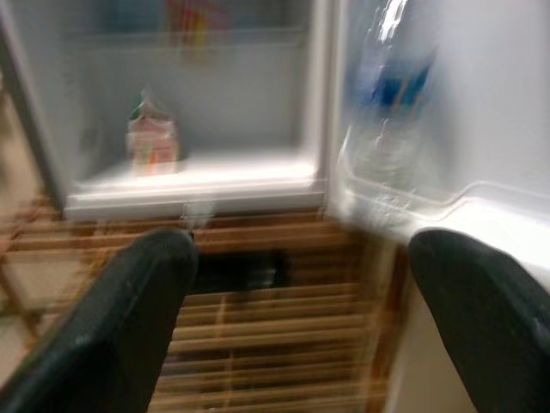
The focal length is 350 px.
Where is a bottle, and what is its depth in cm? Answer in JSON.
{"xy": [398, 49], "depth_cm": 28.7}
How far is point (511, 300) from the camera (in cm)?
6.3
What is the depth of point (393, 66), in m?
0.29
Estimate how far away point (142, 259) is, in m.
0.07
